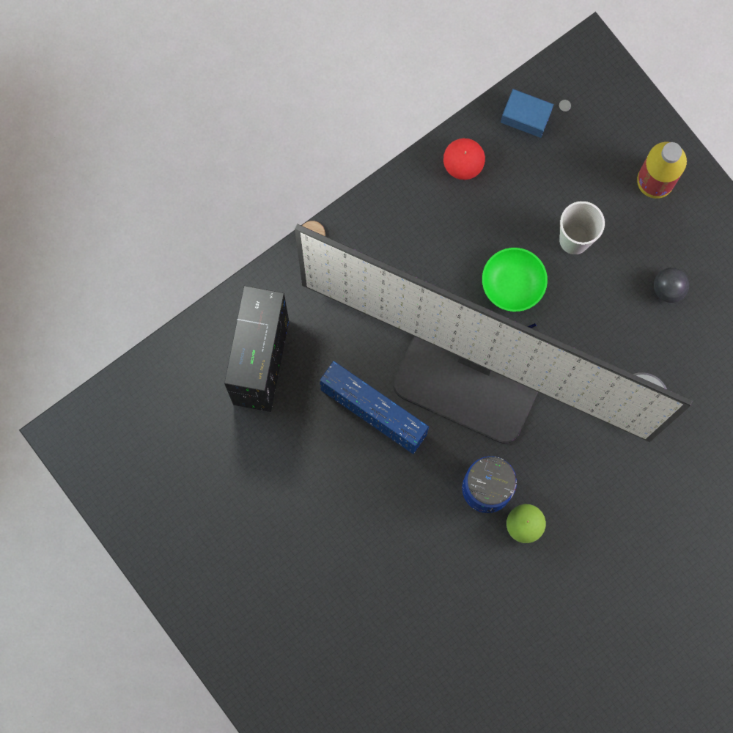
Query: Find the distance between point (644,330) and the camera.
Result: Seen from the camera, point (644,330) lies at a depth of 3.09 m.
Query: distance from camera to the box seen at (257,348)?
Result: The camera sees the box seen at (257,348) at a depth of 2.86 m.
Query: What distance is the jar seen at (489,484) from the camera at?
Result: Along the camera's viewing axis, the jar seen at (489,484) is 2.93 m out.
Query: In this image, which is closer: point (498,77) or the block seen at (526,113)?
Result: In the comparison between point (498,77) and the block seen at (526,113), the closer to the camera is the block seen at (526,113).
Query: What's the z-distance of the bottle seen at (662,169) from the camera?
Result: Relative to the camera, the bottle seen at (662,169) sits at a depth of 3.00 m.
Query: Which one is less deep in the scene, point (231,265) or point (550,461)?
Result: Depth-wise, of point (231,265) and point (550,461), the nearer is point (550,461).
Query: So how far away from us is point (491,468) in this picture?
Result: Along the camera's viewing axis, point (491,468) is 2.93 m out.
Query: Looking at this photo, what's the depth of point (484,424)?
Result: From the lens, point (484,424) is about 3.05 m away.
